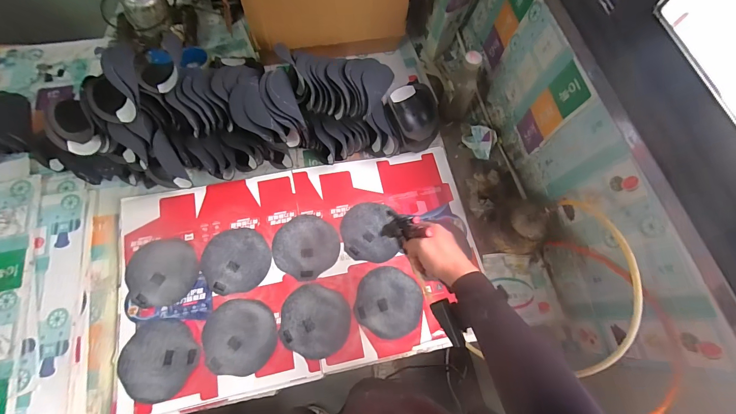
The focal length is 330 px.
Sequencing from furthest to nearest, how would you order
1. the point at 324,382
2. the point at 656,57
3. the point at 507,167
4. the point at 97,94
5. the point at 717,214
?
the point at 324,382 → the point at 507,167 → the point at 97,94 → the point at 656,57 → the point at 717,214

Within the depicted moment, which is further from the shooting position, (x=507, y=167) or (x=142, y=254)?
(x=507, y=167)

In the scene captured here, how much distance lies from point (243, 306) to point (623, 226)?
29.75 inches

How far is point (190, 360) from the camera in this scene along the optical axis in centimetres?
66.3

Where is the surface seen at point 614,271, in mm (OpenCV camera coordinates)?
(470, 124, 627)

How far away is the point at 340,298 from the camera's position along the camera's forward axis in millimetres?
722

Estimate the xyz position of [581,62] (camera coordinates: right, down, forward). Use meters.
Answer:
(0.404, -0.274, 0.621)

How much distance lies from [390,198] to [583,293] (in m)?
0.47

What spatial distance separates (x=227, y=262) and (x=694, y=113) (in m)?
0.86

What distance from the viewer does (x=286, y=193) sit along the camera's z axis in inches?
31.87

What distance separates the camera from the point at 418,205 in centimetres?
82.8

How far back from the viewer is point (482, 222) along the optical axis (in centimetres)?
80.9

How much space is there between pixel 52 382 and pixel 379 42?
1144mm

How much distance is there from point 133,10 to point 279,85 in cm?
56.1

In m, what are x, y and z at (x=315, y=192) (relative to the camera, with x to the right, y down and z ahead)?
(-0.129, -0.036, 0.814)

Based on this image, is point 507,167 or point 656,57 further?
point 507,167

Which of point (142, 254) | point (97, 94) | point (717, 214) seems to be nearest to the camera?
point (717, 214)

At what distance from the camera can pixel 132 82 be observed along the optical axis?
636mm

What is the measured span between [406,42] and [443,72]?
17.1 centimetres

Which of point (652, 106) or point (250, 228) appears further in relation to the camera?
point (250, 228)

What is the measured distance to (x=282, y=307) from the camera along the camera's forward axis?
28.04 inches

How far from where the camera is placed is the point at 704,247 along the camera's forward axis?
0.47 metres

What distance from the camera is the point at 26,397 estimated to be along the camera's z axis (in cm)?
63.3
